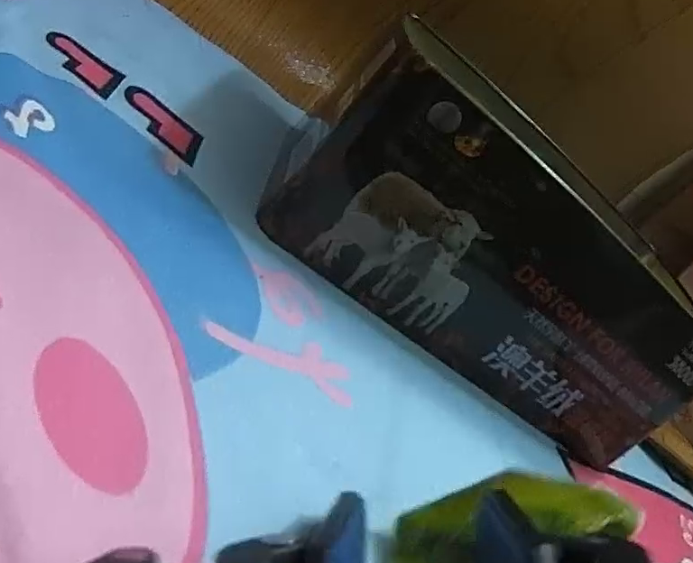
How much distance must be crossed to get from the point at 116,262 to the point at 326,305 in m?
0.08

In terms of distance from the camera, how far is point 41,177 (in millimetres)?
174

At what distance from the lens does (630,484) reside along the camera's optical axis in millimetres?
310

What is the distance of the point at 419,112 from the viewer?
0.704 feet

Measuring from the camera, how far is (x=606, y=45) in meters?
0.37

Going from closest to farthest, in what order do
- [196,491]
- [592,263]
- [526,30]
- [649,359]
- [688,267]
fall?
[196,491] < [592,263] < [649,359] < [526,30] < [688,267]

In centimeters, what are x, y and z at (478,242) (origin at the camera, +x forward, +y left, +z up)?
(23.6, -4.6, 1.4)

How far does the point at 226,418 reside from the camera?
0.16 m

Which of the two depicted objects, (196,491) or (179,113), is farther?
(179,113)

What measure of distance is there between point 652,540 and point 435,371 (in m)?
0.15

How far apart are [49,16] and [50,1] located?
17mm

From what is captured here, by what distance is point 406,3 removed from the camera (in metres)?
0.37

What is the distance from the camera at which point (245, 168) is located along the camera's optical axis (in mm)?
264

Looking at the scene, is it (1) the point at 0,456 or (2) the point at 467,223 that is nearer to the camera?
(1) the point at 0,456

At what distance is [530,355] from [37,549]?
0.662 ft

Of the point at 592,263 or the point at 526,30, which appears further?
the point at 526,30

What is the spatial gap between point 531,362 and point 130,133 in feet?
0.58

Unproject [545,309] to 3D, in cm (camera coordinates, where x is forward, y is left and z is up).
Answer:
(24.9, -7.5, -1.0)

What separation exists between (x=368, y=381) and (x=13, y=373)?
11.9 centimetres

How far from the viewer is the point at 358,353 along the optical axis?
8.89 inches

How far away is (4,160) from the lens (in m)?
0.17

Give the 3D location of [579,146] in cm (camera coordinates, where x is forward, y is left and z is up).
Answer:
(42.1, -15.1, 9.2)

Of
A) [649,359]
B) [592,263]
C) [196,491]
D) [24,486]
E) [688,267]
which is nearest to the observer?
[24,486]
